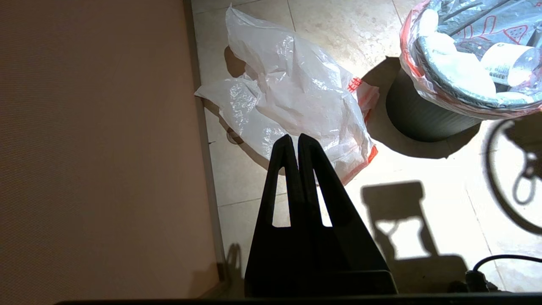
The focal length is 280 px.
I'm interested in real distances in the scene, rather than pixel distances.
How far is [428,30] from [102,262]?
60.2cm

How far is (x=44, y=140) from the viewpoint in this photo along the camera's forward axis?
22.4 cm

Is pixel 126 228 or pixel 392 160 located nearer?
pixel 126 228

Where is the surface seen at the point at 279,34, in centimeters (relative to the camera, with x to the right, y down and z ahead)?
(2.8, -28.5, 63.9)

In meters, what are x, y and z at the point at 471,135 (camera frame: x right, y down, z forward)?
(0.523, -0.058, 0.702)

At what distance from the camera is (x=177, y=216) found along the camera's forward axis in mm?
451

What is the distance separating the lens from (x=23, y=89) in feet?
0.712

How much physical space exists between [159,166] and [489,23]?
2.116 feet

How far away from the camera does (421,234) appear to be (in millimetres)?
653

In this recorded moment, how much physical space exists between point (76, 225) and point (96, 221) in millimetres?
26

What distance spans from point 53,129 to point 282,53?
495 mm

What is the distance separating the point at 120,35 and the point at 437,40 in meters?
0.519

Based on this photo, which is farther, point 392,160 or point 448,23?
point 392,160

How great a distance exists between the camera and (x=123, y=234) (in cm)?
30.3

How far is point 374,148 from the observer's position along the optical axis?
0.528 metres

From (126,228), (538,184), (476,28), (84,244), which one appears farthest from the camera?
(538,184)

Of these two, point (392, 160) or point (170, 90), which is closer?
point (170, 90)

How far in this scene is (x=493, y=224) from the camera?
0.642 m

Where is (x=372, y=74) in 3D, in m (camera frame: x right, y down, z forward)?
(0.302, -0.240, 0.789)

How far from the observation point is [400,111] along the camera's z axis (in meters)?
0.640

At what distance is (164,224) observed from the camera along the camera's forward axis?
1.316ft

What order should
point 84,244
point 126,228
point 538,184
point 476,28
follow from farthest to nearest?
1. point 538,184
2. point 476,28
3. point 126,228
4. point 84,244

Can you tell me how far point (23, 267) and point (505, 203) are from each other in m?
0.867
